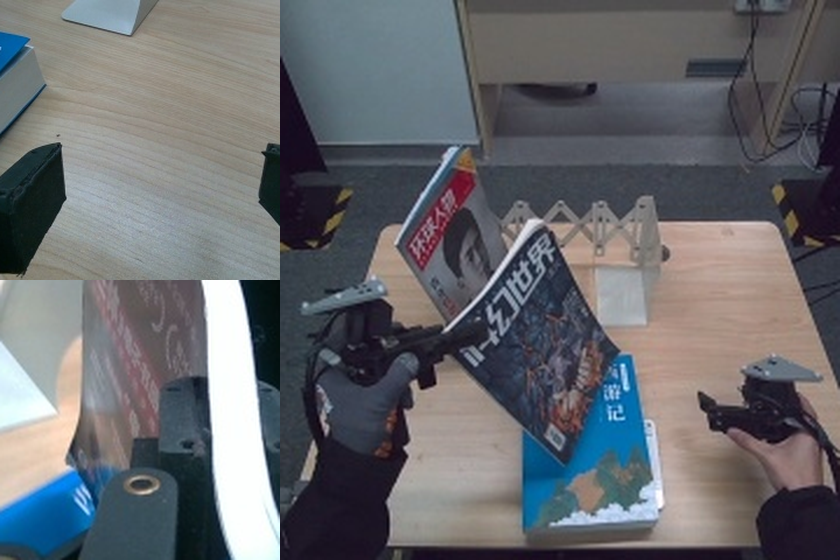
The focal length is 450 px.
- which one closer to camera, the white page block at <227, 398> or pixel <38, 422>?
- The white page block at <227, 398>
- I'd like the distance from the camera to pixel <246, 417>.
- 0.083 m
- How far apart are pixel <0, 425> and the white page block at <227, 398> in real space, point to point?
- 0.387 m
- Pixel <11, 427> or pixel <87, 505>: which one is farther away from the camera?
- Pixel <11, 427>
